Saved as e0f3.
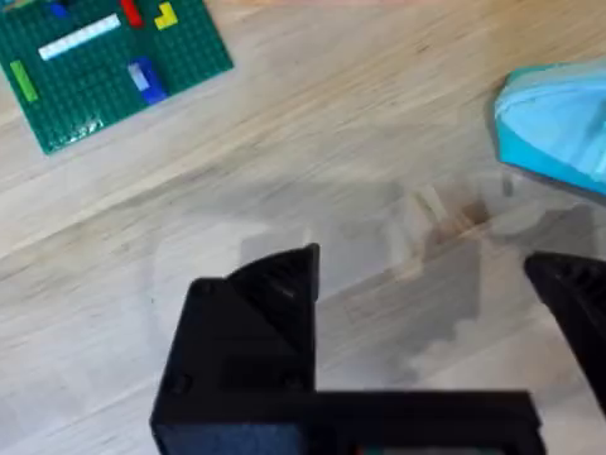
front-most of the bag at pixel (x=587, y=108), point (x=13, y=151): bag at pixel (x=587, y=108)
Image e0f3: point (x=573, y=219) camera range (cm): 36.4
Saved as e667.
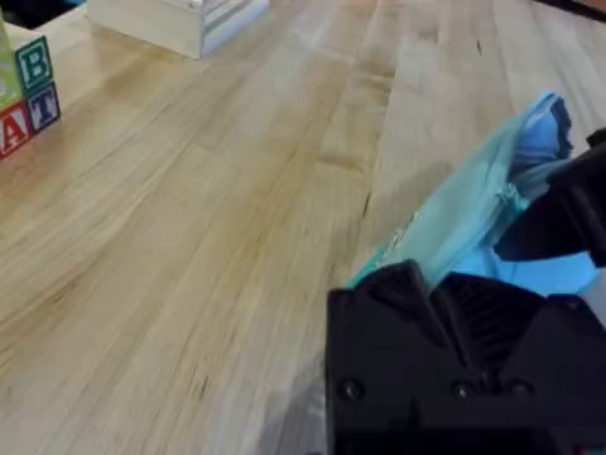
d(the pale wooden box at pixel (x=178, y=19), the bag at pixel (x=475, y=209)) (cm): 33.4
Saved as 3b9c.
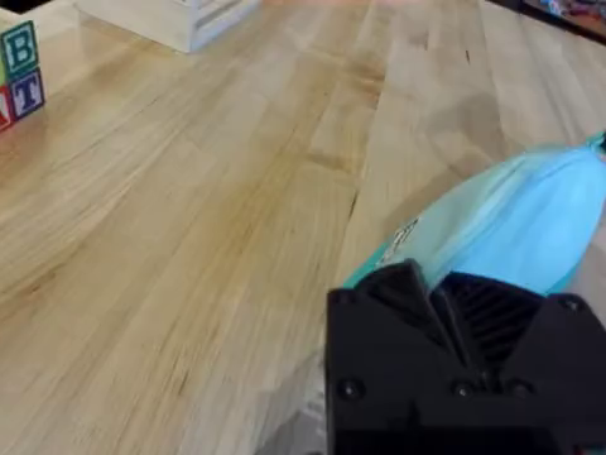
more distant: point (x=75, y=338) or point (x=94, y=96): point (x=94, y=96)
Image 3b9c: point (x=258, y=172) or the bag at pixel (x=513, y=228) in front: bag at pixel (x=513, y=228)
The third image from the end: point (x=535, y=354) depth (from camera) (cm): 36.0
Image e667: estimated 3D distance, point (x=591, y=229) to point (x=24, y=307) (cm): 25.0
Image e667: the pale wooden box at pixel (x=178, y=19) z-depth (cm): 41.5
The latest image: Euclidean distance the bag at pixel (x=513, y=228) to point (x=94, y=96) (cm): 30.4
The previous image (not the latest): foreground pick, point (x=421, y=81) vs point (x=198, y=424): point (x=198, y=424)
